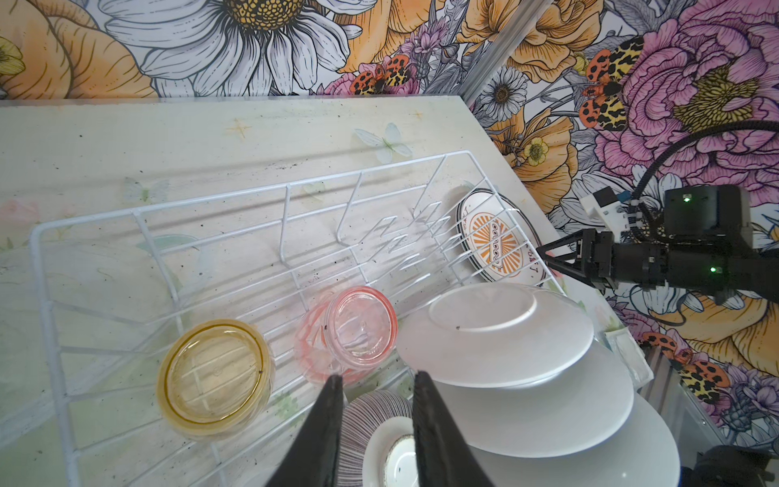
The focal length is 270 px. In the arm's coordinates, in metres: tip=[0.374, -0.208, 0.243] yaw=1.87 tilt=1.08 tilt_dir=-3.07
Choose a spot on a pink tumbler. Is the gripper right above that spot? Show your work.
Pink tumbler: pixel (349, 332)
Spot straight below the gripper: (287, 412)
Error right in the image ≈ 0.024 m
Error up in the image ≈ 0.047 m
Image right, in the arm's axes = (cos(yaw), sin(yaw)) = (cos(1.87), sin(1.87)) = (-0.295, 0.956)
Image up, in the arm's axes = (-sin(yaw), cos(yaw)) = (-0.956, -0.295)
Move = error right · image right + error up · image up = 0.024 · (-0.295, 0.956) + 0.047 · (-0.956, -0.295) = (-0.052, 0.009) m
New position = tip + move = (0.374, -0.208) + (-0.052, 0.009) = (0.322, -0.199) m
Distance to move = √((-0.052)² + 0.009²) = 0.053 m
Lined up (within 0.02 m)? 0.053 ≥ 0.02, so no
